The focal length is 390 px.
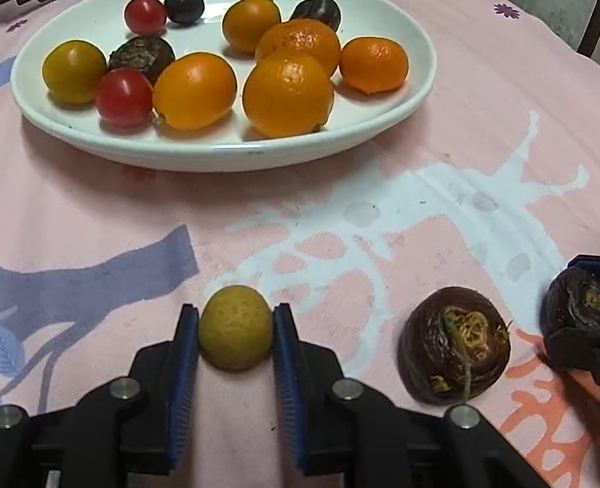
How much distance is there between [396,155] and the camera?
0.191 m

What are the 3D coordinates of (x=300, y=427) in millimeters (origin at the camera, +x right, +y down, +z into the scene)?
(1, 39, 77)

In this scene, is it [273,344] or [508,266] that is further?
[508,266]

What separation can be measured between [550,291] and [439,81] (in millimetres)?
166

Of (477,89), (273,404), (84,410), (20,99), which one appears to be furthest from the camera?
(477,89)

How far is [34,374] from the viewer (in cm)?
10.8

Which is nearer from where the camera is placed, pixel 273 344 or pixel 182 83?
pixel 273 344

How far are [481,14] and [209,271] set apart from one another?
15.35 inches

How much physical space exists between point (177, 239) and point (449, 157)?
0.145m

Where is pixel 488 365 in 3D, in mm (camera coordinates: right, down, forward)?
(63, 40, 114)

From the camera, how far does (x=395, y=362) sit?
0.427 feet

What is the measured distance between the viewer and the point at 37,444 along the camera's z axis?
0.189ft

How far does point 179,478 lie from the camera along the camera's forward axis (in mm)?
99

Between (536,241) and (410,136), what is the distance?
0.088m

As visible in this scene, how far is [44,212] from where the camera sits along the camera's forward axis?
146 millimetres

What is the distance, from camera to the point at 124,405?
70 millimetres

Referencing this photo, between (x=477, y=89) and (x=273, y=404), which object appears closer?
(x=273, y=404)

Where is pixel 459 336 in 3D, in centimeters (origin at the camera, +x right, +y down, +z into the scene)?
(5.2, 3.0, 11.8)

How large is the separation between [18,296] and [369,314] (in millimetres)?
134

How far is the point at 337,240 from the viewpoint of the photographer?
0.518 ft

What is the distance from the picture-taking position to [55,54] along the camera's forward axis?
0.157 meters

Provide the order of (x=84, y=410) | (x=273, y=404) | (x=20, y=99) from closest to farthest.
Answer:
(x=84, y=410)
(x=273, y=404)
(x=20, y=99)
